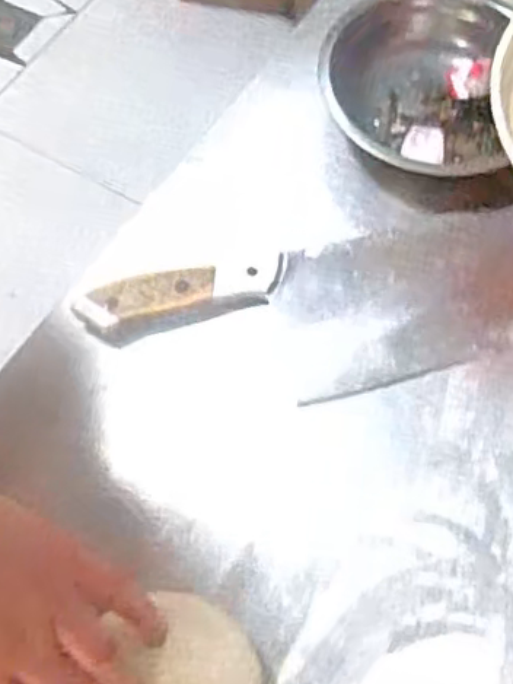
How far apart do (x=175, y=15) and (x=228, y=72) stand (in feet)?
0.625

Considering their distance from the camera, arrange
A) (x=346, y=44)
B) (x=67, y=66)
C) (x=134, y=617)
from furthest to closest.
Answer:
(x=67, y=66)
(x=346, y=44)
(x=134, y=617)

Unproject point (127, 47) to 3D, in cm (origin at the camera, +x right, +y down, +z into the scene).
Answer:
(-25.5, -58.3, 166.4)

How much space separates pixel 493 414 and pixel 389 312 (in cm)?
8.7

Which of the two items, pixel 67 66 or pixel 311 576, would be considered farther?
pixel 67 66

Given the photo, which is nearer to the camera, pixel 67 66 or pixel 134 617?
pixel 134 617

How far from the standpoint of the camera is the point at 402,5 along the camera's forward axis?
1.959 ft

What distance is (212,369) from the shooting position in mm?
526

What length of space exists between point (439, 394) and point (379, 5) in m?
0.298

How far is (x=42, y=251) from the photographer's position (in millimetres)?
1586

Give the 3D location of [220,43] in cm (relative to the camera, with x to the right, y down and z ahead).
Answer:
(-7.2, -58.9, 163.9)

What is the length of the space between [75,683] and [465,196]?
362mm

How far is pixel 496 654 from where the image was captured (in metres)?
0.457

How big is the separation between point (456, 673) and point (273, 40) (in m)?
1.411

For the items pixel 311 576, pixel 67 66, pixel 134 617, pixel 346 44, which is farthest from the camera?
pixel 67 66

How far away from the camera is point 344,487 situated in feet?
1.632

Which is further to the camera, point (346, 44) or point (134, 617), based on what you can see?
point (346, 44)

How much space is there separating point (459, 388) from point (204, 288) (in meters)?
0.166

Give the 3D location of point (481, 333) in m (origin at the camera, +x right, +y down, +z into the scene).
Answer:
(0.140, -0.006, 0.523)

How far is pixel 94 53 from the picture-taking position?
1670mm

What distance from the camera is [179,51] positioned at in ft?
5.398

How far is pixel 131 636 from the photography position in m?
0.425

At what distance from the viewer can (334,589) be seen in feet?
1.566
